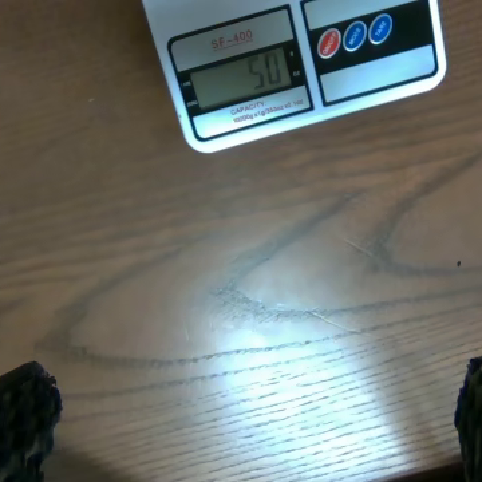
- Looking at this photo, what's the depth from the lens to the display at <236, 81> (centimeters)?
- 23.5 centimeters
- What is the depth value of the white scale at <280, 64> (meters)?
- 0.234 meters
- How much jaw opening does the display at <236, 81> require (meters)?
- 0.020 meters
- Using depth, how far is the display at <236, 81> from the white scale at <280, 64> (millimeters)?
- 25 millimeters
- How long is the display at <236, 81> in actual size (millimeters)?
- 51 millimeters
